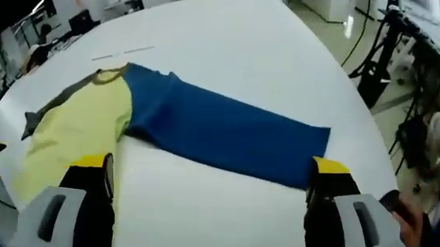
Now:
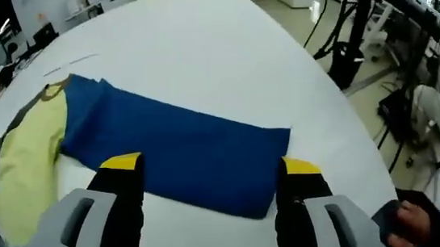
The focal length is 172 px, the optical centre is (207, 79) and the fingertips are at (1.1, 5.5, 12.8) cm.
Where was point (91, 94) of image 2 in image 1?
[158, 85]
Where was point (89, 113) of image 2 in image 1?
[160, 102]
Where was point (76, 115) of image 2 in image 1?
[142, 102]
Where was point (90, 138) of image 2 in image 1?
[162, 123]
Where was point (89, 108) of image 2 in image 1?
[158, 97]
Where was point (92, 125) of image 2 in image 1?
[164, 112]
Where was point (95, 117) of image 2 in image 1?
[167, 106]
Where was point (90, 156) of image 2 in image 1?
[162, 140]
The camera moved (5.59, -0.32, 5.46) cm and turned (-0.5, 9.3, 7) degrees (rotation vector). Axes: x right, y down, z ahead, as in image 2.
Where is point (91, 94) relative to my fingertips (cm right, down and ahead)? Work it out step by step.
Same point in image 1: (158, 85)
Lens distortion: too large to triangulate
Estimated depth ≈ 24.8 cm
Right of the camera ≈ -20.1 cm
Down from the camera ≈ 2.7 cm
Offset = (right, down, depth) - fingertips = (-20.1, 2.7, 24.8) - (1.1, 5.5, 12.8) = (-21.2, -2.8, 12.0) cm
Would closing now pinch that exact spot? no
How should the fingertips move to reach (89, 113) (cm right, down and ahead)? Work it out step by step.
Same point in image 1: (160, 102)
Lens distortion: too large to triangulate
Estimated depth ≈ 20.0 cm
Right of the camera ≈ -16.9 cm
Down from the camera ≈ 4.9 cm
Offset = (right, down, depth) - fingertips = (-16.9, 4.9, 20.0) - (1.1, 5.5, 12.8) = (-18.0, -0.6, 7.2) cm
Would closing now pinch that exact spot? no
